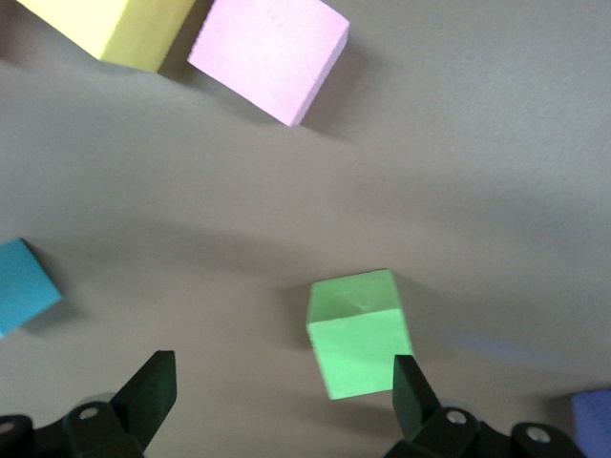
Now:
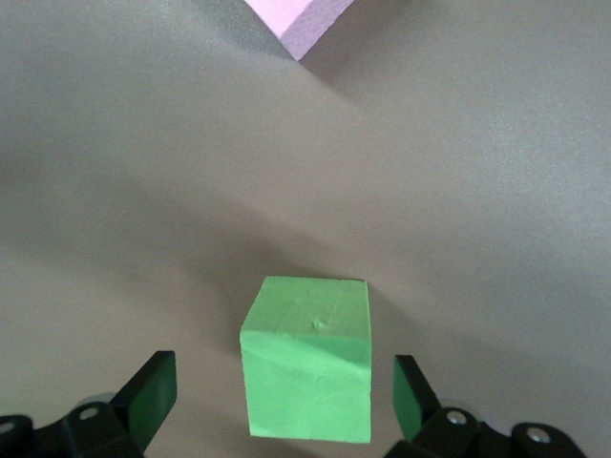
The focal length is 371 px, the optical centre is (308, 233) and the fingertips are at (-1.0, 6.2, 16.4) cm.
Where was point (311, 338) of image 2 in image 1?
[357, 318]
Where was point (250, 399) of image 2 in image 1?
[325, 372]
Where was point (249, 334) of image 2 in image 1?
[313, 325]
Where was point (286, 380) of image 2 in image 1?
[347, 351]
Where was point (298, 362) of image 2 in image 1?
[352, 336]
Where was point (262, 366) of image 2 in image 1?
[328, 346]
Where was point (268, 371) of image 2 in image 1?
[333, 348]
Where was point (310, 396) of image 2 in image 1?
[367, 359]
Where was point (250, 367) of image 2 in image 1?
[320, 348]
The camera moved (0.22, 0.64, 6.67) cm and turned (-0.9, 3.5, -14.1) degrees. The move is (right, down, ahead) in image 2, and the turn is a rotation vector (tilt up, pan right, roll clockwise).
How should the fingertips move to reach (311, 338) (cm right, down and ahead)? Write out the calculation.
In image 1: (357, 318)
Lens distortion: small
With the camera's turn undone = (357, 318) rotated by (0.9, -3.5, 14.1) degrees = (313, 318)
Shift in y = 318 − 338 = -20 px
Pixels from centre = 318 − 233 = 85 px
Depth = (focal length × move down − pixels from centre × move ahead) ÷ shift = (371 × 0.64 − 85 × 6.67) ÷ (-20) = (237.44 − 566.95) ÷ (-20) = -329.51 ÷ (-20) = 16.5 cm
Right of the camera = (x − centre x) × depth ÷ focal length = (311 − 308) × 16.5 ÷ 371 = 0.1 cm
Down from the camera = (y − centre y) × depth ÷ focal length = (338 − 233) × 16.5 ÷ 371 = 4.7 cm
Offset = (right, down, depth) − fingertips = (0.1, 4.7, 16.5) − (-1.0, 6.2, 16.4) = (1.1, -1.5, 0.1) cm
Between the fingers? maybe
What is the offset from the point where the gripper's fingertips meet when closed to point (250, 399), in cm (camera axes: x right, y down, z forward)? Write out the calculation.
In image 1: (325, 372)
Lens distortion: small
With the camera's turn undone = (325, 372) rotated by (0.9, -3.5, 14.1) degrees = (269, 363)
Shift in y = 363 − 399 = -36 px
Pixels from centre = 363 − 233 = 130 px
Depth = (focal length × move down − pixels from centre × move ahead) ÷ shift = (371 × 0.64 − 130 × 6.67) ÷ (-36) = (237.44 − 867.1) ÷ (-36) = -629.66 ÷ (-36) = 17.5 cm
Right of the camera = (x − centre x) × depth ÷ focal length = (250 − 308) × 17.5 ÷ 371 = -2.7 cm
Down from the camera = (y − centre y) × depth ÷ focal length = (399 − 233) × 17.5 ÷ 371 = 7.8 cm
Offset = (right, down, depth) − fingertips = (-2.7, 7.8, 17.5) − (-1.0, 6.2, 16.4) = (-1.7, 1.6, 1.1) cm
Between the fingers? maybe
